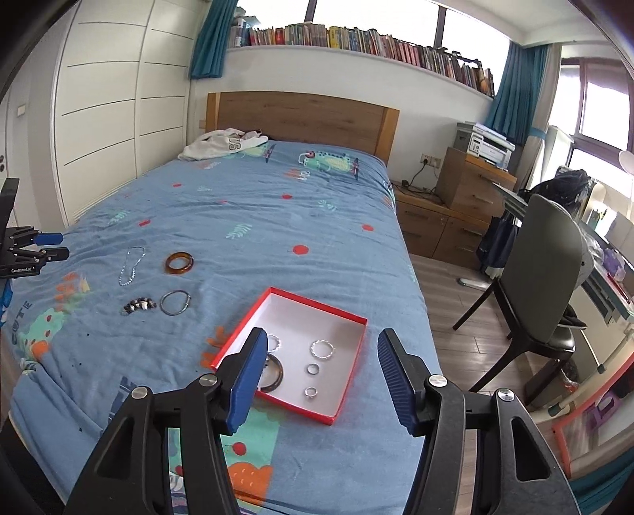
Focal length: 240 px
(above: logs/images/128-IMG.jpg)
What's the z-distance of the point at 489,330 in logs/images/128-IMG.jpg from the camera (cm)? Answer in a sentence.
Along the camera's viewing axis, the point at 489,330 in logs/images/128-IMG.jpg is 121.9 centimeters out.
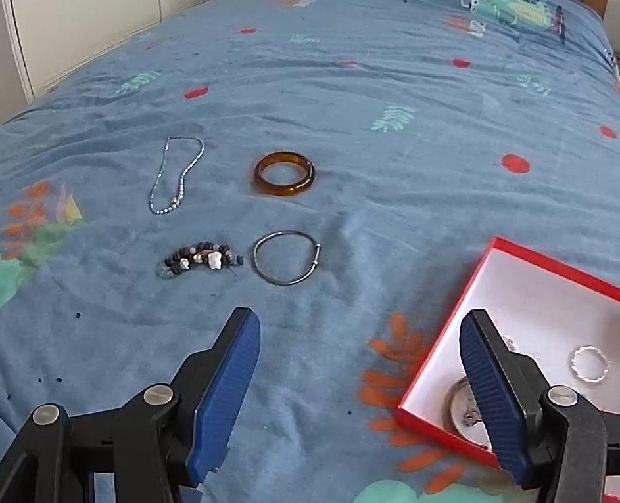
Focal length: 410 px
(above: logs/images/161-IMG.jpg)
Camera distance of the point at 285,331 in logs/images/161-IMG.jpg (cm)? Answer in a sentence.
The distance from the camera to the point at 285,331 in logs/images/161-IMG.jpg is 34.9 centimeters.
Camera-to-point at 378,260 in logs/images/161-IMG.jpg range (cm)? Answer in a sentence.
The camera is separated from the point at 378,260 in logs/images/161-IMG.jpg by 40.1 centimeters.
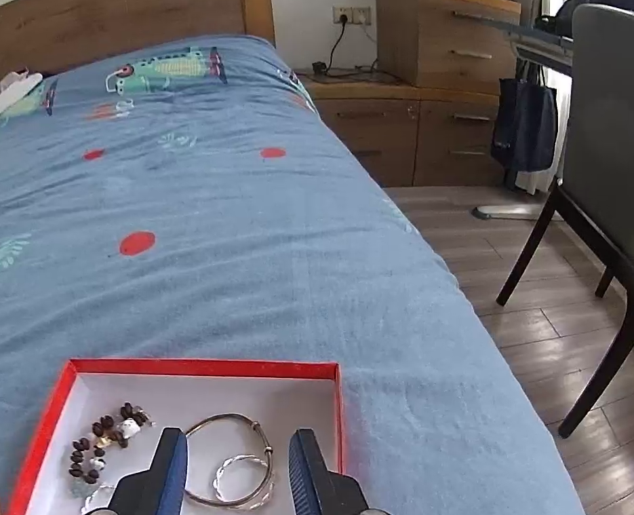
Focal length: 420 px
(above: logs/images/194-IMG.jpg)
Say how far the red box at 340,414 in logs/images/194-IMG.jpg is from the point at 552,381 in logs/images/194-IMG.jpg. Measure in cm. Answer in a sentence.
The real-world distance between the red box at 340,414 in logs/images/194-IMG.jpg and the point at 552,381 in logs/images/194-IMG.jpg is approximately 93.0 centimeters.
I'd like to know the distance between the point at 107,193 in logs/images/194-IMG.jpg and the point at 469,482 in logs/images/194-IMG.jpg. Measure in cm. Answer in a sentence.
The segment joining the point at 107,193 in logs/images/194-IMG.jpg and the point at 469,482 in logs/images/194-IMG.jpg has a length of 59.5 centimeters.
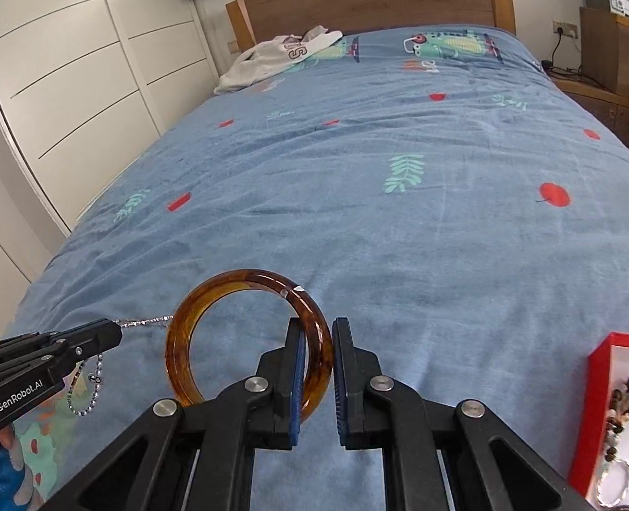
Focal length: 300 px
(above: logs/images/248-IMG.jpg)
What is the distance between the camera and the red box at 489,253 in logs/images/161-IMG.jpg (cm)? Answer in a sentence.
The camera sees the red box at 489,253 in logs/images/161-IMG.jpg at a depth of 37.3 centimeters.
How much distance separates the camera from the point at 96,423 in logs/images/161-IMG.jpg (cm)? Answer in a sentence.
Along the camera's viewing axis, the point at 96,423 in logs/images/161-IMG.jpg is 7.7 centimeters out.
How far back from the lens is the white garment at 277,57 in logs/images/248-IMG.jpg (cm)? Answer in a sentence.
The distance from the camera to the white garment at 277,57 in logs/images/248-IMG.jpg comes out to 106.9 centimeters.
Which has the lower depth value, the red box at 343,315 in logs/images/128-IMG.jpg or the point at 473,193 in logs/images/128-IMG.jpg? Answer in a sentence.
In the depth comparison of the red box at 343,315 in logs/images/128-IMG.jpg and the point at 473,193 in logs/images/128-IMG.jpg, the closer one is the red box at 343,315 in logs/images/128-IMG.jpg.
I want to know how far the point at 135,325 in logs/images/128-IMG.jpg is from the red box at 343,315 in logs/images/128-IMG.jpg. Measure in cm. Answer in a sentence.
The actual distance between the point at 135,325 in logs/images/128-IMG.jpg and the red box at 343,315 in logs/images/128-IMG.jpg is close to 42.2 centimeters.
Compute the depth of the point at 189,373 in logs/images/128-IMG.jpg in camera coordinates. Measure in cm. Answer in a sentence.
Along the camera's viewing axis, the point at 189,373 in logs/images/128-IMG.jpg is 33.6 centimeters out.
